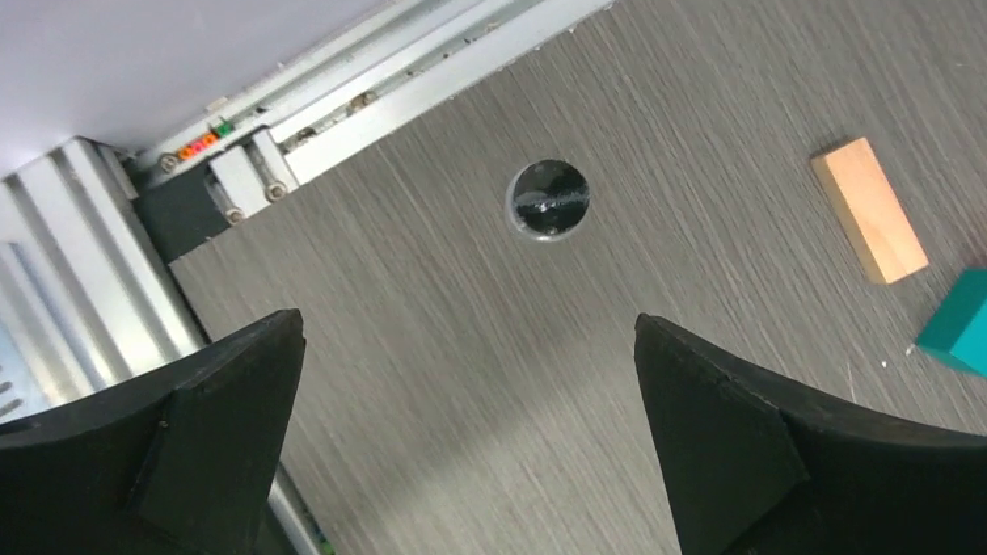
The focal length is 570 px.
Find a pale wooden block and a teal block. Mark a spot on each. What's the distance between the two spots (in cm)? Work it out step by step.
Pale wooden block: pixel (850, 168), depth ≈ 29.1 cm
Teal block: pixel (981, 322), depth ≈ 28.0 cm
Gap across the image ≈ 9.8 cm
Depth gap = 29.1 − 28.0 = 1.1 cm
Distance = √(gap across the image² + depth gap²) = √(9.8² + 1.1²) = 9.9 cm
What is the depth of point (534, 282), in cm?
31.0
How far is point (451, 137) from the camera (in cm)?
31.1
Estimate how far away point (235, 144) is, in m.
0.335
